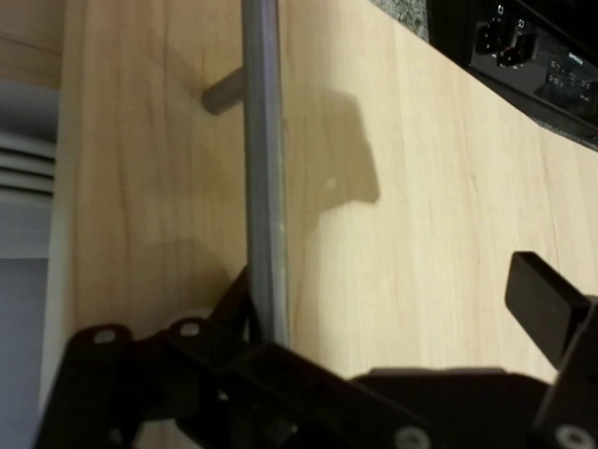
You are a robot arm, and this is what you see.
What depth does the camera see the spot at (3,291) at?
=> 0.38 m.
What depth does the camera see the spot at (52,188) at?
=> 0.22 m.
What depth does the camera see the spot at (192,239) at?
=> 0.16 m.
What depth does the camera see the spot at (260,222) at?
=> 0.13 m.
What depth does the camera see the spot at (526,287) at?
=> 0.15 m.
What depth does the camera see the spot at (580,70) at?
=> 1.01 m.
